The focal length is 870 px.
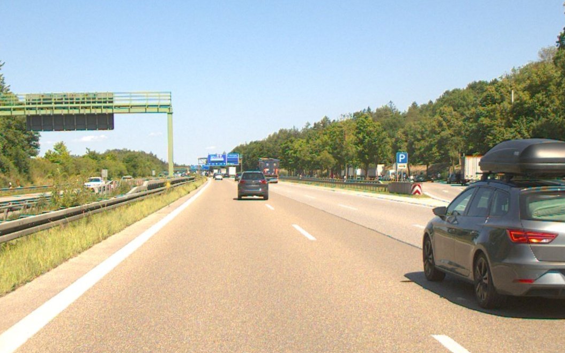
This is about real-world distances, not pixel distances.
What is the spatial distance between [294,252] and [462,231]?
7282mm

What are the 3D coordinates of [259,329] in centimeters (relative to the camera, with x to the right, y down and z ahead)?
(-24, 151, 897)

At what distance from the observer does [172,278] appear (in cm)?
1323

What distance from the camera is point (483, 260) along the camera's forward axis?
33.6 feet

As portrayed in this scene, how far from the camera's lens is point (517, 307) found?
9.04 metres

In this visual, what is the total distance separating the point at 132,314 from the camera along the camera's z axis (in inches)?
385

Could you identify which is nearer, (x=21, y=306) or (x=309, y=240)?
(x=21, y=306)

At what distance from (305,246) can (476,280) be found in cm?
928

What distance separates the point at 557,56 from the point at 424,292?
199ft

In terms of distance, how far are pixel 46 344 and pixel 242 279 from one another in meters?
5.52

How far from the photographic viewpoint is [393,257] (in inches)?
669

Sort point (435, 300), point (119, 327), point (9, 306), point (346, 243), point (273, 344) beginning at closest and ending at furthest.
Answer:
point (273, 344) < point (119, 327) < point (9, 306) < point (435, 300) < point (346, 243)

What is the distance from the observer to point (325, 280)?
524 inches

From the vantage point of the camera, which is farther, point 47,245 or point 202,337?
point 47,245

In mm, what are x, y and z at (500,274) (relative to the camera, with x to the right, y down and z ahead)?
(2456, 1051, 9850)

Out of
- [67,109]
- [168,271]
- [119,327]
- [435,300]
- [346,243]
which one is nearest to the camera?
[119,327]

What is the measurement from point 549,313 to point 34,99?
75.4m

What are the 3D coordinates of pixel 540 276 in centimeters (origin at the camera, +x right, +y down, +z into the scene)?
(245, 91, 836)

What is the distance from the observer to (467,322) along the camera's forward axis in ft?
31.2

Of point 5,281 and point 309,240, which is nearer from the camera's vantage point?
point 5,281

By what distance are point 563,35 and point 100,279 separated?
65.0m

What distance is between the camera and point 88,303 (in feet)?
34.7

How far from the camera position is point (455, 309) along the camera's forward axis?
10388mm
